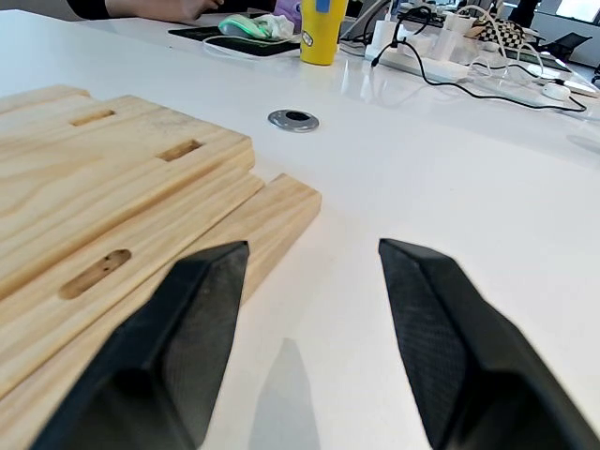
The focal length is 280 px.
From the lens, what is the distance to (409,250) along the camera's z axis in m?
0.080

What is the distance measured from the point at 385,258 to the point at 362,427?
7.1 centimetres

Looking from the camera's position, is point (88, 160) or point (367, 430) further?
point (88, 160)

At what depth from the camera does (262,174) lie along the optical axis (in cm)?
24.0

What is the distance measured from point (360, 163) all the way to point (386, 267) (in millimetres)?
202

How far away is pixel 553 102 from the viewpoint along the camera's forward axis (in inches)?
22.85

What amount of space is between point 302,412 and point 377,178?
7.95 inches

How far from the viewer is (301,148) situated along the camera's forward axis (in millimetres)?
286

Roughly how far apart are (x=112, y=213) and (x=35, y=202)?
4.0cm

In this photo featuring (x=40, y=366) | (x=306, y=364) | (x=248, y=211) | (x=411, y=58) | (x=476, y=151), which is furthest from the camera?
(x=411, y=58)

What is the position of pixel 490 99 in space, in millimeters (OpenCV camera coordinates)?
(356, -266, 543)

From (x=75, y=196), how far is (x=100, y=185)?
0.014 meters

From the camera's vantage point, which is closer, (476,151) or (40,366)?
(40,366)

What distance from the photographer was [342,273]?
17.0 cm

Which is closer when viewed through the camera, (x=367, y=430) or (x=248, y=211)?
(x=367, y=430)

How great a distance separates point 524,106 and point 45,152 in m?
0.713

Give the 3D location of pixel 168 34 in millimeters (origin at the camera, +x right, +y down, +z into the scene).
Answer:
(-294, -444, 616)

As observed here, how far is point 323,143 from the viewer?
300mm

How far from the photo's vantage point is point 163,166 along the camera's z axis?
7.21 inches

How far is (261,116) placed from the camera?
334mm

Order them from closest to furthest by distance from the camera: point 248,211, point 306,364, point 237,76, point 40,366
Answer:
point 40,366, point 306,364, point 248,211, point 237,76

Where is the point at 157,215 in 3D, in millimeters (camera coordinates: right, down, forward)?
(-79, -13, 154)

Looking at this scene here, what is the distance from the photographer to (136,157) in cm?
18.7
